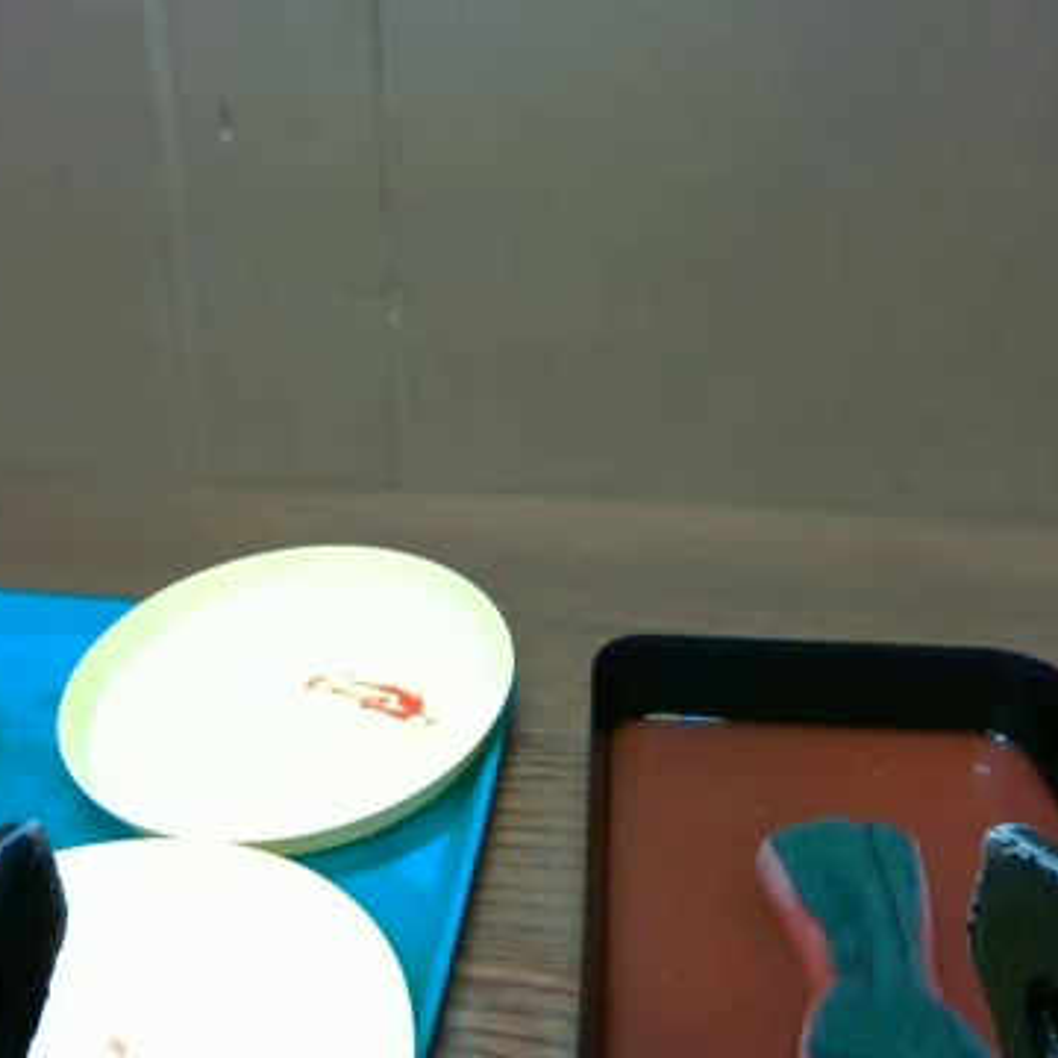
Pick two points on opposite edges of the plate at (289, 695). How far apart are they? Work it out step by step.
Physical span ≈ 18.2 cm
Edges: (66, 757), (511, 646)
Apparent span = √((511 − 66)² + (757 − 646)²) = 459 px
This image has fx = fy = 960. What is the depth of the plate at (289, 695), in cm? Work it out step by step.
Distance from the camera = focal length × physical span ÷ apparent span = 960 × 18.2 ÷ 459 = 38.1 cm
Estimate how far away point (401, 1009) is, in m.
0.261
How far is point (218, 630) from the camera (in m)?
0.452
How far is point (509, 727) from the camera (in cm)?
40.6
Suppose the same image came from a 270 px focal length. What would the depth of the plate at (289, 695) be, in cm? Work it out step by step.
Distance from the camera = focal length × physical span ÷ apparent span = 270 × 18.2 ÷ 459 = 10.7 cm
